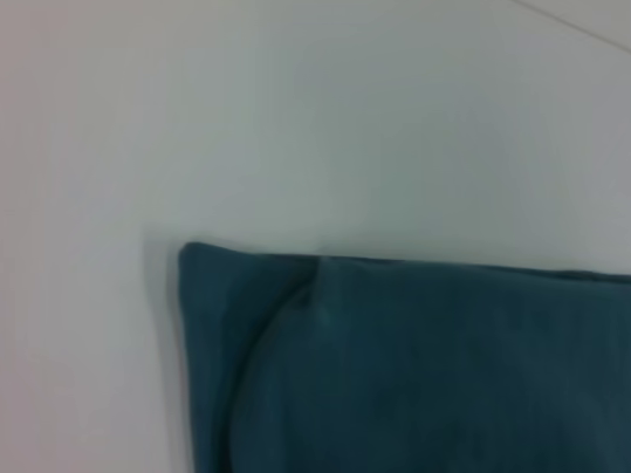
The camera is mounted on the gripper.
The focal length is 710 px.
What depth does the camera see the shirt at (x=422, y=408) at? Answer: 215 mm
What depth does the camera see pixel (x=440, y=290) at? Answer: 236 mm
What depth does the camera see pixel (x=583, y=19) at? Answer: 378 mm
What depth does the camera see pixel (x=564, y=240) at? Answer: 305 mm
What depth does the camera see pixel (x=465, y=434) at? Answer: 217 mm
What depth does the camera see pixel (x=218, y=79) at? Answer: 249 mm
